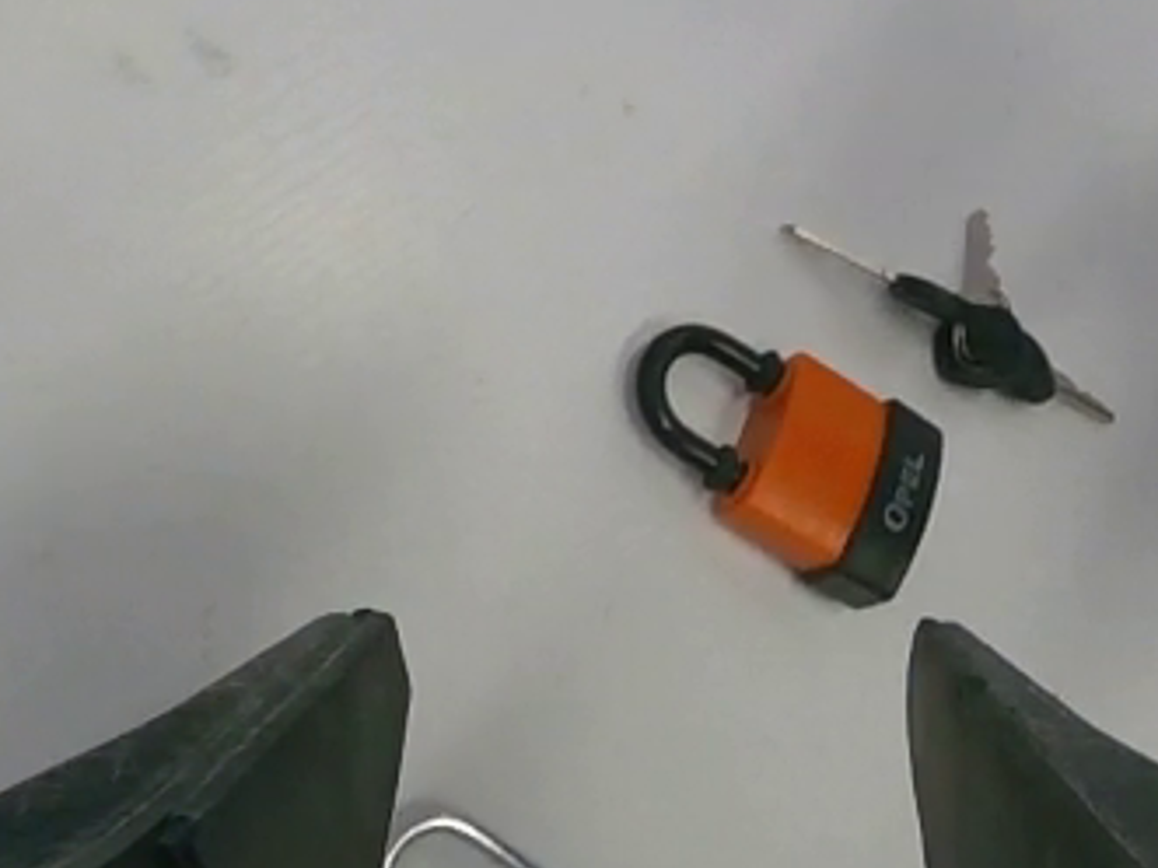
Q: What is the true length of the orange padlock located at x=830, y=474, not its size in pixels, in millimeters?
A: Around 71 mm.
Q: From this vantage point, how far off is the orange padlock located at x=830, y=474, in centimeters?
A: Around 29.7 cm.
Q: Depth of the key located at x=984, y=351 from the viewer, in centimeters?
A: Around 34.7 cm.
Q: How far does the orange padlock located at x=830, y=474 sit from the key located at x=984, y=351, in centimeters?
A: Around 7.4 cm.
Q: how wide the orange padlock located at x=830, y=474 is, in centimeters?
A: Around 4.2 cm.
